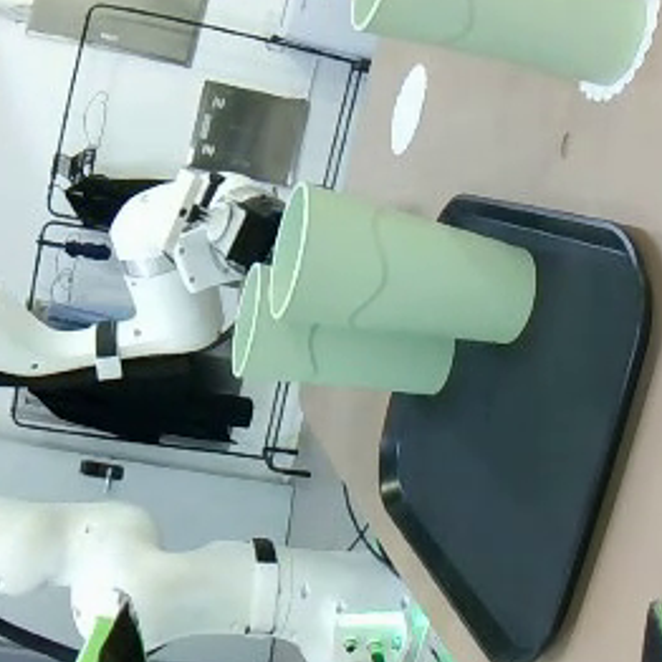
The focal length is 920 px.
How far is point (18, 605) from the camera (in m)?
4.269
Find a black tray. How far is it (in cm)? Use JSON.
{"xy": [499, 463], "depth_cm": 59.0}
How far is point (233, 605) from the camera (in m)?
0.987
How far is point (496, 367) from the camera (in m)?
0.617
